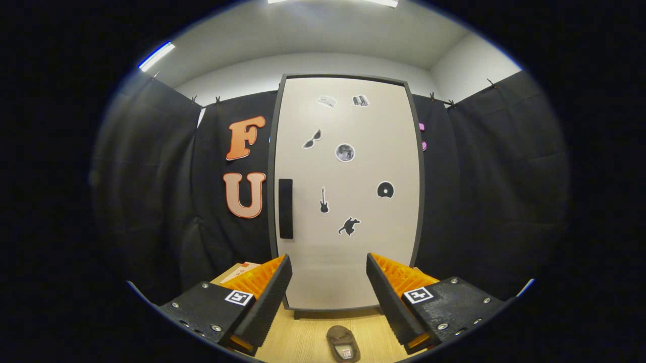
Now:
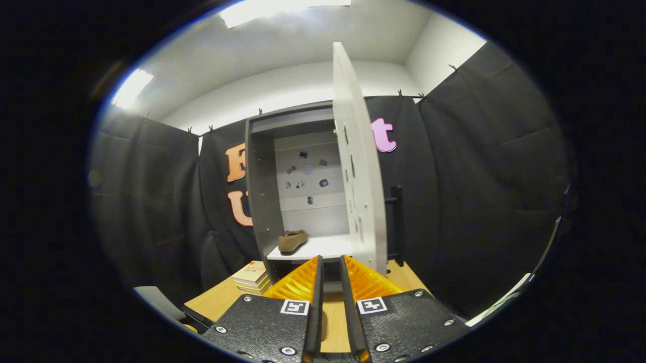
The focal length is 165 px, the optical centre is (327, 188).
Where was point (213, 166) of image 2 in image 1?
[211, 141]
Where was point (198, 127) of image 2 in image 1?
[204, 97]
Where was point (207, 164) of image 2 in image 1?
[204, 139]
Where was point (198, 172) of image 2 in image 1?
[192, 146]
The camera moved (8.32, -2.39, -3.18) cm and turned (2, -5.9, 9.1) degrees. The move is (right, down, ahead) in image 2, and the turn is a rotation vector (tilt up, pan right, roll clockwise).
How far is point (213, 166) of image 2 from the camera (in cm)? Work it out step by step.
Match in image 1: (211, 141)
Lens distortion: too large to triangulate
Estimated depth ≈ 101.6 cm
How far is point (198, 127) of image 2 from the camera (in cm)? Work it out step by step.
Match in image 1: (204, 97)
Lens distortion: too large to triangulate
Estimated depth ≈ 129.1 cm
